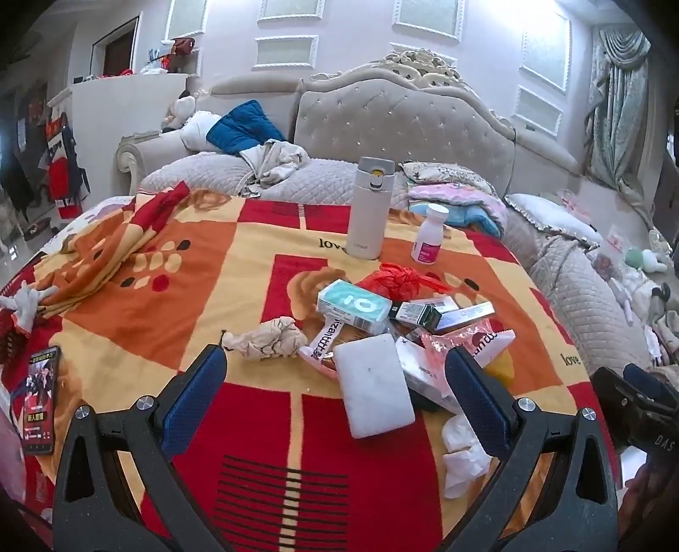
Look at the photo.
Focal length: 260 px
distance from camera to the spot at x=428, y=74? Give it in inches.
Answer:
50.0 inches.
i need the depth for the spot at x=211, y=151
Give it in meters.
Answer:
1.446 meters.
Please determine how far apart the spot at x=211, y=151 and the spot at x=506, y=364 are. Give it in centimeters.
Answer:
183.3 centimeters.
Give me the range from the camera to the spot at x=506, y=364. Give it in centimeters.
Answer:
26.0 centimeters.
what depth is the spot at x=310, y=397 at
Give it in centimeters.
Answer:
24.4 centimeters.
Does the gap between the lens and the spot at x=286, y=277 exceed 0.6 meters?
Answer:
No.
